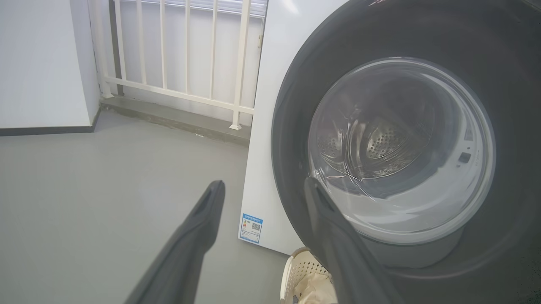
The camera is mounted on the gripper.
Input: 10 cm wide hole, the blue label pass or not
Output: yes
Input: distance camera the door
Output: approximately 46.8 cm
